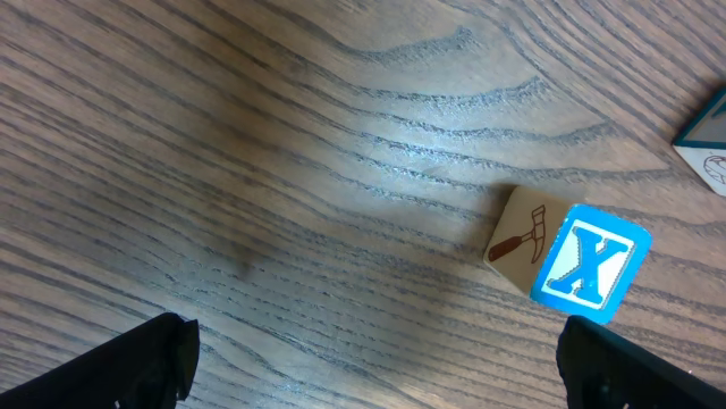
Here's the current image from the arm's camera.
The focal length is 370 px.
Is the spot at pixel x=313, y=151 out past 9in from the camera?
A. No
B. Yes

A

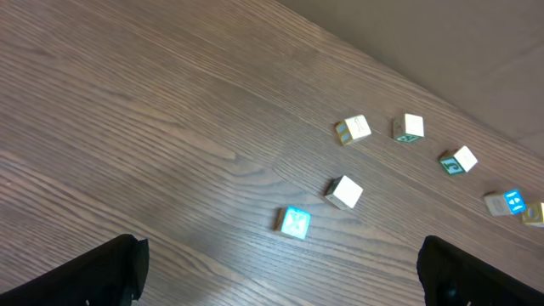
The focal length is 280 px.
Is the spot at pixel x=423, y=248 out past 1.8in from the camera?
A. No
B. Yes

B

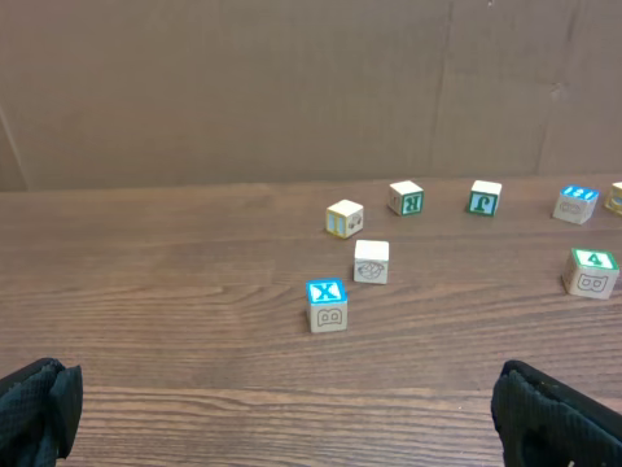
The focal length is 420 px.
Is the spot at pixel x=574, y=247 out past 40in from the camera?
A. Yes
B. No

B

